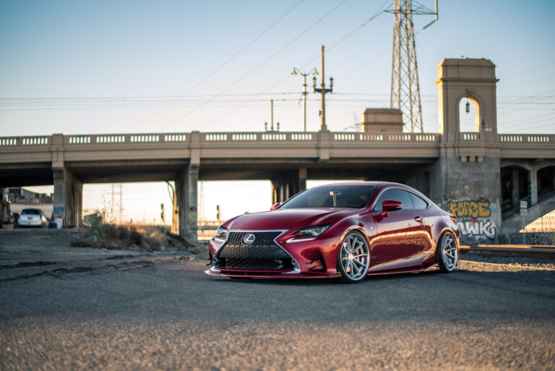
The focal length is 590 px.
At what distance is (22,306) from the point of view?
5.50m

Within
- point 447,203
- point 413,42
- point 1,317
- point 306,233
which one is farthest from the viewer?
point 413,42

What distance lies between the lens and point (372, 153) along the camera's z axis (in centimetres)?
4350

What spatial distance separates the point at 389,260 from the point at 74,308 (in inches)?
184

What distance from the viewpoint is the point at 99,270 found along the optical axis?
968cm

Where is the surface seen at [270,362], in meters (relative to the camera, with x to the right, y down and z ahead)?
(-0.04, 1.05, 3.49)

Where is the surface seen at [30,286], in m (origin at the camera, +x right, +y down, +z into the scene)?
(-2.97, 1.22, 7.06)

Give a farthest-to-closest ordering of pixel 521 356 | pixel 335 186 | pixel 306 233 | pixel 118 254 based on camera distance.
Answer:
pixel 118 254
pixel 335 186
pixel 306 233
pixel 521 356

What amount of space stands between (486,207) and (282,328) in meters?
41.6

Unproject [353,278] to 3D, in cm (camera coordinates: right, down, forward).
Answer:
(100, 123, 777)

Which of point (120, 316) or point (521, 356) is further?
point (120, 316)

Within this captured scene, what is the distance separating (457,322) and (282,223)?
327 centimetres

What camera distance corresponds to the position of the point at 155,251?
23.3 meters

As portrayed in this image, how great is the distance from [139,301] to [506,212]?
5133cm

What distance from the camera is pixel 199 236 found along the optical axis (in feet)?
254

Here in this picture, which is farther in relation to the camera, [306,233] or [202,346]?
[306,233]

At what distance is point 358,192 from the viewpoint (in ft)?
29.4

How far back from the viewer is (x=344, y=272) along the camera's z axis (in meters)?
7.64

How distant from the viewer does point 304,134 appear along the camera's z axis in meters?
43.2

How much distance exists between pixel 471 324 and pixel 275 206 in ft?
16.7

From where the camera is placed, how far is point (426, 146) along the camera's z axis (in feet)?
143

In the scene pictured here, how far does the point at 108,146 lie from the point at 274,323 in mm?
39899

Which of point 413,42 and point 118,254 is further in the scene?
point 413,42
